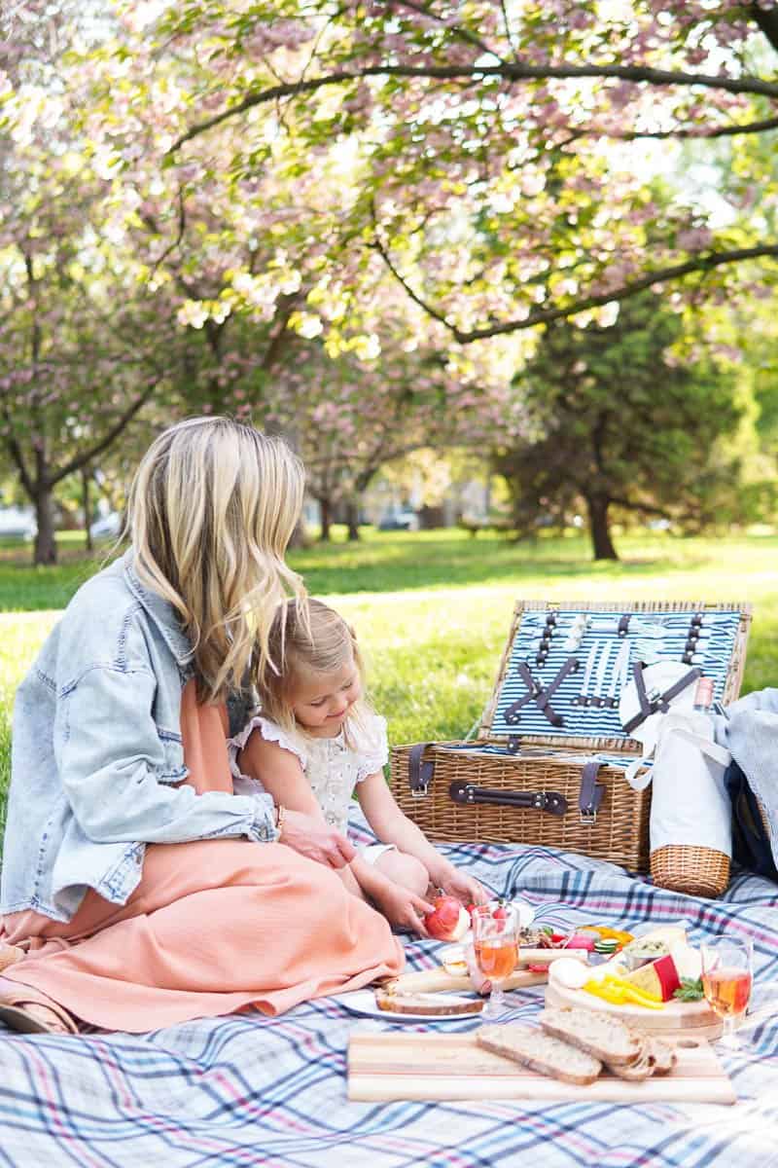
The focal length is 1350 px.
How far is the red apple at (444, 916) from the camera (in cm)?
308.8
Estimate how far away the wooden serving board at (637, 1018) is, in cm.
246.7
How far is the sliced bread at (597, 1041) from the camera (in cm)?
226.8
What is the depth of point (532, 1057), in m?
2.260
